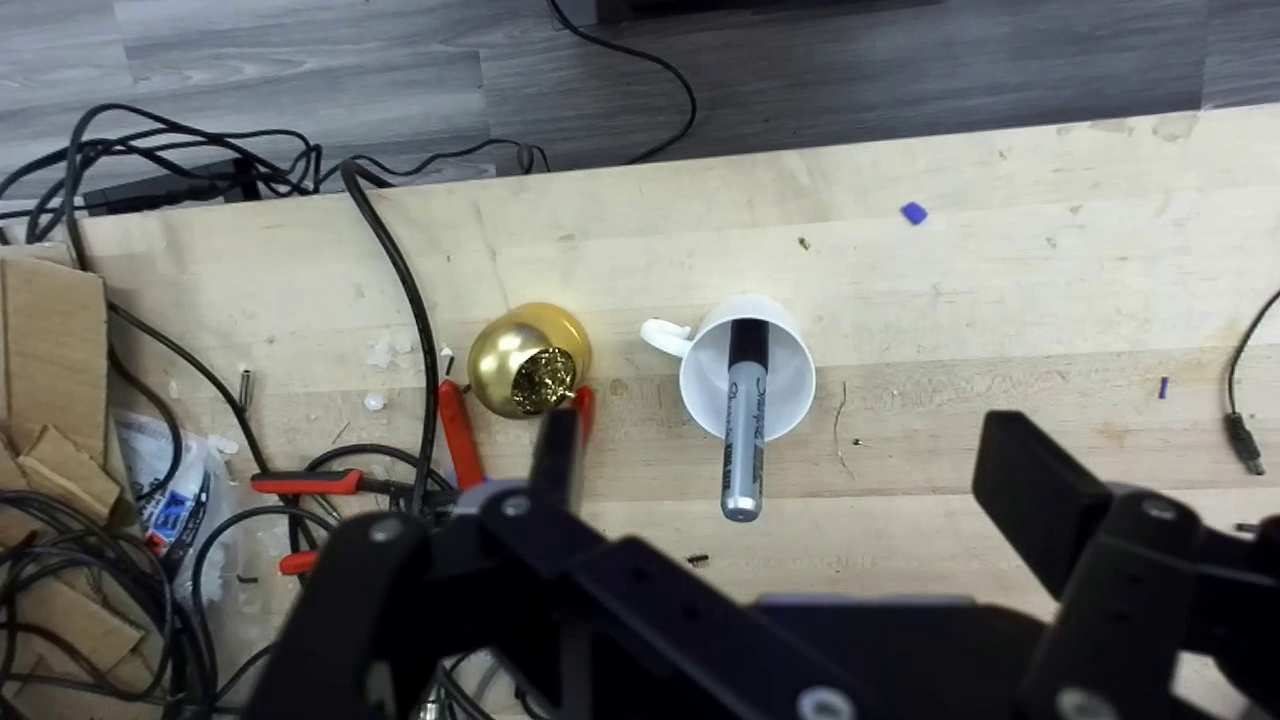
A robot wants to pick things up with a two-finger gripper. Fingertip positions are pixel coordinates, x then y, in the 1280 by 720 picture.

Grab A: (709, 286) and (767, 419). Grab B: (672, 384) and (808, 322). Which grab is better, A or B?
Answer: B

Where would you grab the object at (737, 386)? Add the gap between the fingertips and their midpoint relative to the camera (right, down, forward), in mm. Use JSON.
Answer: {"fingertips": [[683, 418], [812, 326]], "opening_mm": 88, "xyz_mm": [56, 6, 404]}

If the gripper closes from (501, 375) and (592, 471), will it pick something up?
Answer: No

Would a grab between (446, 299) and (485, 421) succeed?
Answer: No

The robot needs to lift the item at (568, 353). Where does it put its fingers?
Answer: [[480, 310], [574, 409]]

